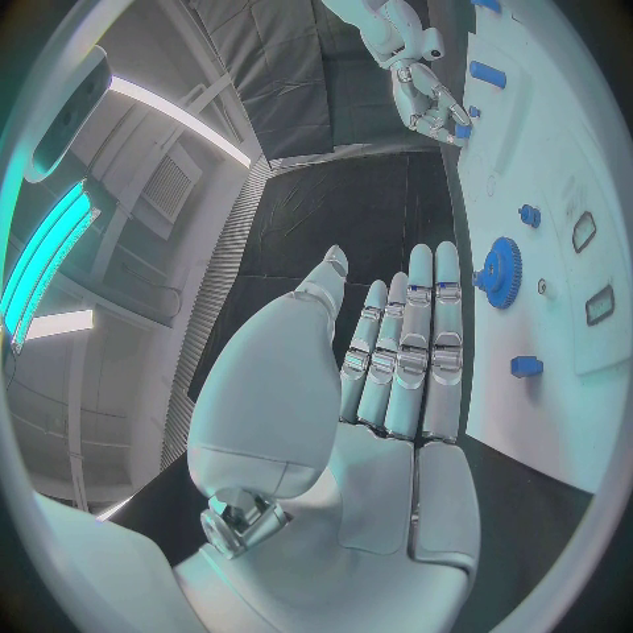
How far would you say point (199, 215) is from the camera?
5.986 feet

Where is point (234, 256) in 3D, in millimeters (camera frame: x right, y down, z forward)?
(-683, -397, 1316)

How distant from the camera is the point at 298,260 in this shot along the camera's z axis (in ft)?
3.13

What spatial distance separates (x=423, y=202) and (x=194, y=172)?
2.69 m

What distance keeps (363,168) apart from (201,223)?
187.8cm

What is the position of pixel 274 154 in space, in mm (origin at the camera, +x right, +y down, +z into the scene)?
(-353, -1040, 1185)

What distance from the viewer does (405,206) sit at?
0.76m

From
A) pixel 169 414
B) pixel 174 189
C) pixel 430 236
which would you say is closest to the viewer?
pixel 430 236

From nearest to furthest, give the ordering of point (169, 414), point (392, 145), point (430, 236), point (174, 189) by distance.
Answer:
point (430, 236)
point (392, 145)
point (169, 414)
point (174, 189)

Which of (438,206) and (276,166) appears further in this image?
(276,166)

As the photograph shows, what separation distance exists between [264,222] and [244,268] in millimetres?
297

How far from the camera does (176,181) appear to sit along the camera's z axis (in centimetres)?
159.7

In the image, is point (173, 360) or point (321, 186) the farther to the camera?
point (173, 360)

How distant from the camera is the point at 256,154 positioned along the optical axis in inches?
64.77

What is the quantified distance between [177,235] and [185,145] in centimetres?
94.2

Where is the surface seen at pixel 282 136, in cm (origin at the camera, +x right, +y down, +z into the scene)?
(-27.1, -108.0, 106.3)

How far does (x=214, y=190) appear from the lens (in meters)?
1.88

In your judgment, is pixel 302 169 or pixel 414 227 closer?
pixel 414 227

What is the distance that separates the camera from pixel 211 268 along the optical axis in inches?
56.60

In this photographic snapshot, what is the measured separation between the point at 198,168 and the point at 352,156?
7.227 feet

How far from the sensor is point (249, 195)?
4.765 ft

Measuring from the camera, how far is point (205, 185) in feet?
6.43

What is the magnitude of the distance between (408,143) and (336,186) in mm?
571
